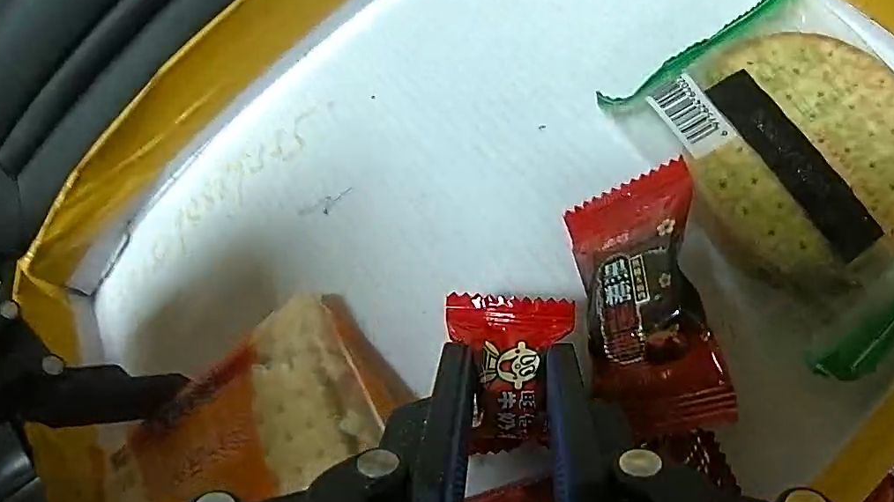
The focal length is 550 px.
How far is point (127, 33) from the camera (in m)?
0.728
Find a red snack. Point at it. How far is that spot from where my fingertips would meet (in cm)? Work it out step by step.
Where the fingertips would meet: at (512, 369), depth: about 12.9 cm
Red snack: at (511, 332), depth: about 12.6 cm
Ahead = object depth - fingertip depth = 12.6 - 12.9 = -0.3 cm
Right of the fingertips: about 0.0 cm
Down from the fingertips: about -1.0 cm
Straight-line distance = sqrt(ahead^2 + right^2 + down^2) = sqrt((-0.3)^2 + 0.0^2 + (-1.0)^2) = 1.0 cm
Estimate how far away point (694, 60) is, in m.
0.140
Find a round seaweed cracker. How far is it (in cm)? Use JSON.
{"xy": [868, 126], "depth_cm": 12.0}
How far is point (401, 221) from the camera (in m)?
0.164
